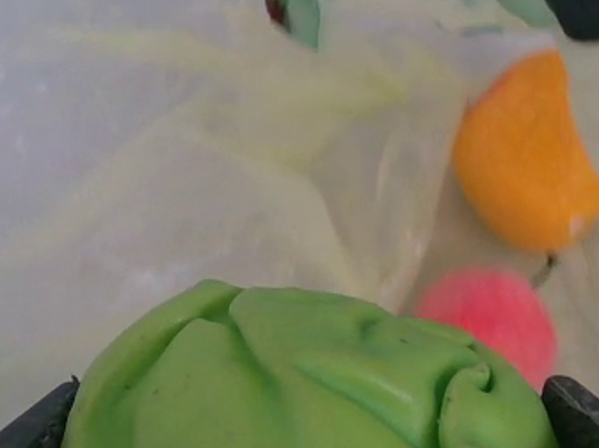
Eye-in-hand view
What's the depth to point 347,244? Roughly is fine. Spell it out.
two hundred fifty-five millimetres
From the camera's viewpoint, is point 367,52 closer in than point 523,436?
no
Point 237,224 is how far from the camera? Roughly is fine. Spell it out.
two hundred fifty-six millimetres
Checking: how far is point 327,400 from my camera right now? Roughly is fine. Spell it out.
seventy-eight millimetres
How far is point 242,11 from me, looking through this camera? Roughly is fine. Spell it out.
three hundred sixteen millimetres
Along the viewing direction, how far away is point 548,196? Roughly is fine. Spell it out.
two hundred twenty-four millimetres
